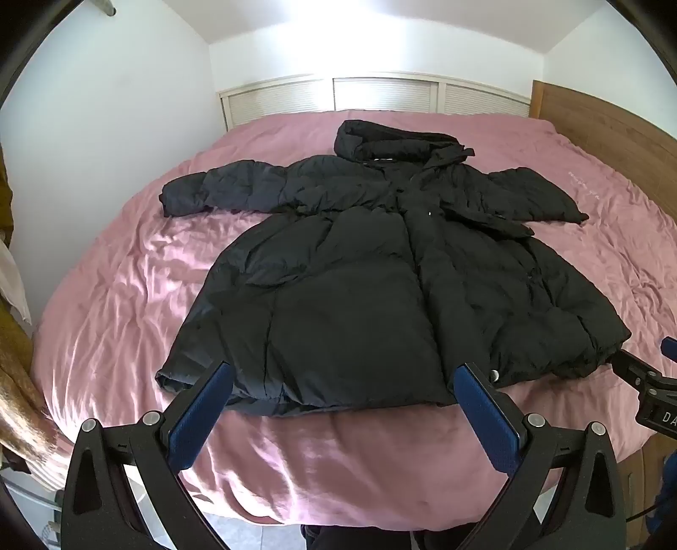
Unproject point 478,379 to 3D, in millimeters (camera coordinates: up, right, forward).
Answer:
(-36, 54, 88)

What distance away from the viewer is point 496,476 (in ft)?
0.59

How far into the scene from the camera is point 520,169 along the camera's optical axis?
558 mm

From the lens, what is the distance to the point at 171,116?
0.89 meters

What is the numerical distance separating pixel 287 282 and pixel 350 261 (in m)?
0.08

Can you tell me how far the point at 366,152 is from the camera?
63.4 cm

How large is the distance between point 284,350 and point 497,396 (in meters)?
0.20

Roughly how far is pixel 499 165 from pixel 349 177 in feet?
1.92

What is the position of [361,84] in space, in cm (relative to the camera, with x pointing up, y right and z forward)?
(128.2, 12.5, 126.8)

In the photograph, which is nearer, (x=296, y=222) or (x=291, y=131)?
(x=296, y=222)

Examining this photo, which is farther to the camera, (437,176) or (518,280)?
(437,176)

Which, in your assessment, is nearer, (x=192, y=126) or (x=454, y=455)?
(x=454, y=455)

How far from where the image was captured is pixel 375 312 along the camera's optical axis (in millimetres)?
267

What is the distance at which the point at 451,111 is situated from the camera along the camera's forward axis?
1.33 m

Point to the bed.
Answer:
(106,305)

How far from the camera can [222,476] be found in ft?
0.61

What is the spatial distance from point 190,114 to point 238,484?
63.71 inches

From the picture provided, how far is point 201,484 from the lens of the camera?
0.17m
